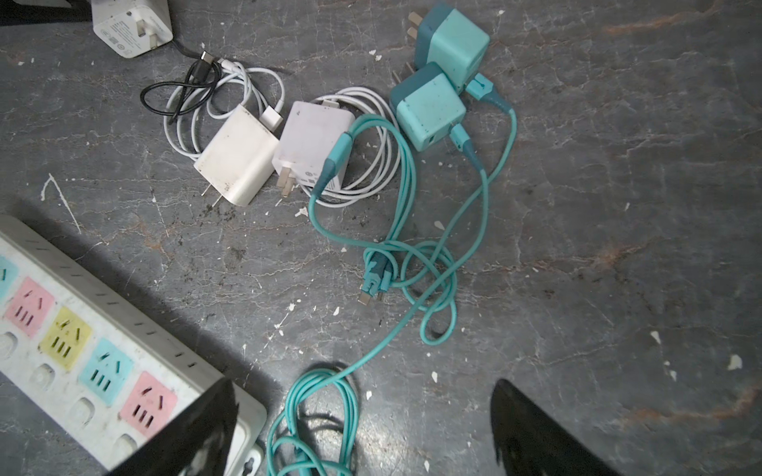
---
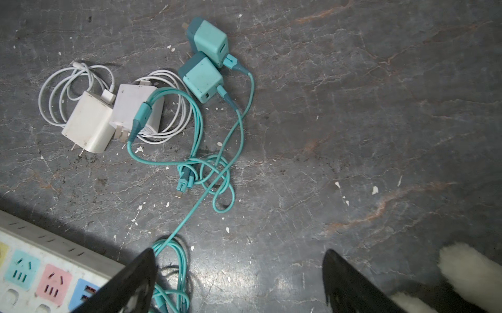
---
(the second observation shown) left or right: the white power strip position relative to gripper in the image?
Left.
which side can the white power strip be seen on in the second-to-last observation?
Left.
